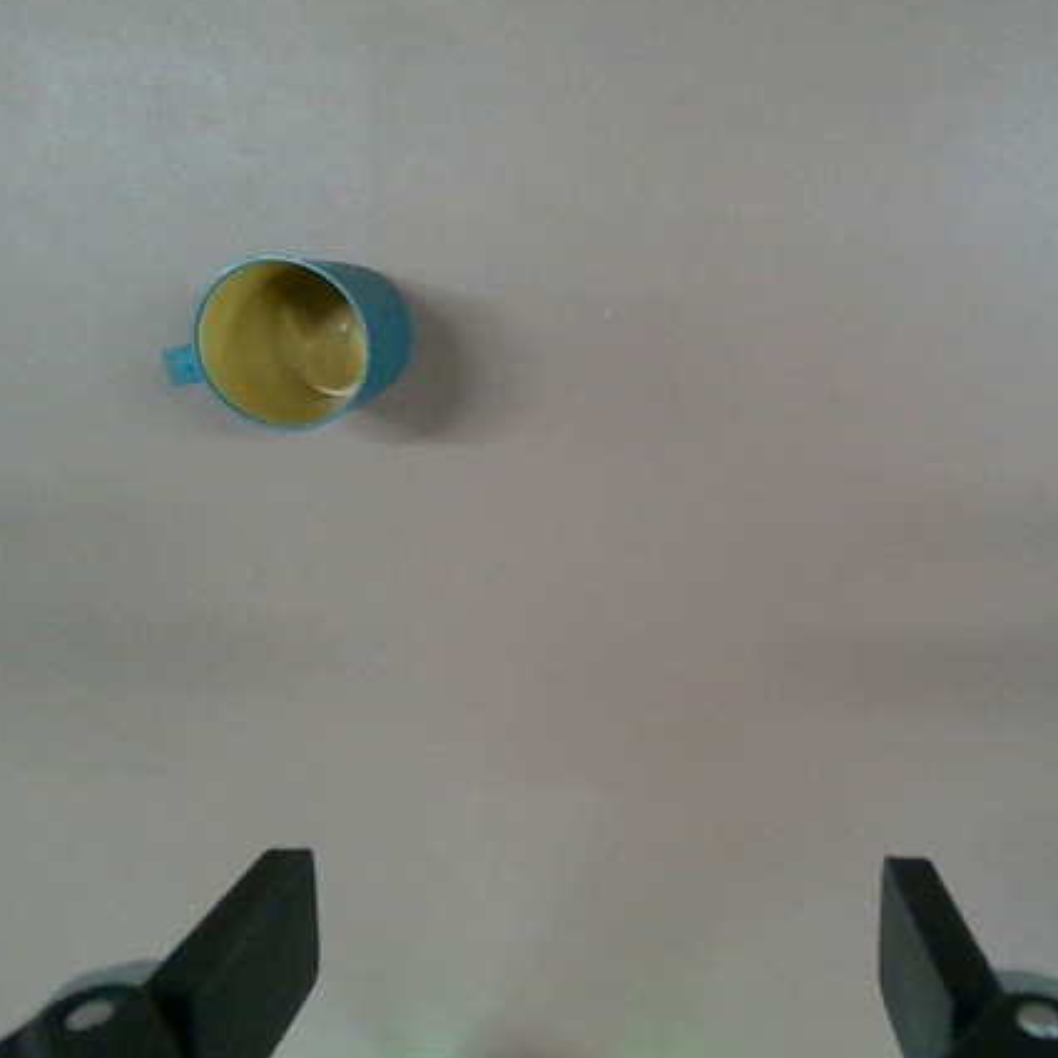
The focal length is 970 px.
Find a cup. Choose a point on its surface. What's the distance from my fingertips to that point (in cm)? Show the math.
Where the fingertips would meet: pixel (607, 877), depth: about 16.4 cm
Cup: pixel (302, 337), depth: about 53.6 cm
Ahead = object depth - fingertip depth = 53.6 - 16.4 = 37.2 cm
Right of the fingertips: about -19.5 cm
Down from the fingertips: about -16.6 cm
Straight-line distance = sqrt(ahead^2 + right^2 + down^2) = sqrt(37.2^2 + (-19.5)^2 + (-16.6)^2) = 45.2 cm
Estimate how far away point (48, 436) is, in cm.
55.1
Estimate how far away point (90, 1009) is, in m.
0.10
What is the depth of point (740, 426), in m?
0.55
